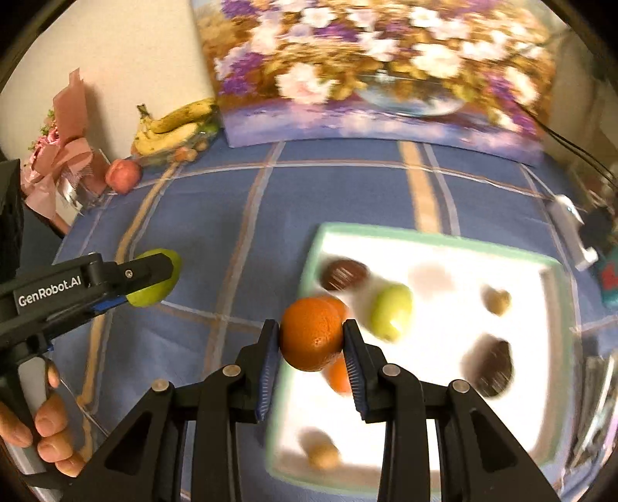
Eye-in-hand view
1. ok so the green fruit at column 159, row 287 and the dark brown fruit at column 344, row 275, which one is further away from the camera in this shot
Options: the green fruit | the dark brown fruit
the dark brown fruit
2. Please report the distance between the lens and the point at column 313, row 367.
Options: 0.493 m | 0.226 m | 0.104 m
0.104 m
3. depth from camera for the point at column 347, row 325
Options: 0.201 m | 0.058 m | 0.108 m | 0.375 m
0.108 m
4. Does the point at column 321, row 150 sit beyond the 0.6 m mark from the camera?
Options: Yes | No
No
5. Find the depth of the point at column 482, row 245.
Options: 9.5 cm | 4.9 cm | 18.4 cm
18.4 cm
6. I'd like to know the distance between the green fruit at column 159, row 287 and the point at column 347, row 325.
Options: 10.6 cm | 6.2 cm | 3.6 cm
10.6 cm
